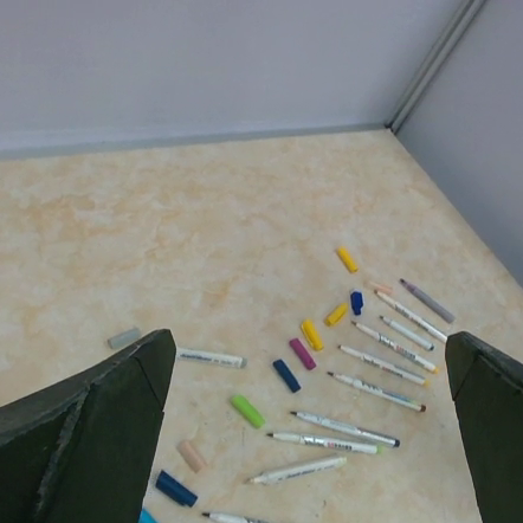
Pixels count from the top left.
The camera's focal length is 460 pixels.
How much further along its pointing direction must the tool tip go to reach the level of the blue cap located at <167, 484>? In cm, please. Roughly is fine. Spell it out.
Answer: Five centimetres.
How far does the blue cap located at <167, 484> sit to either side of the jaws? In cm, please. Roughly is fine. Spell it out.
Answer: Thirteen centimetres to the left.
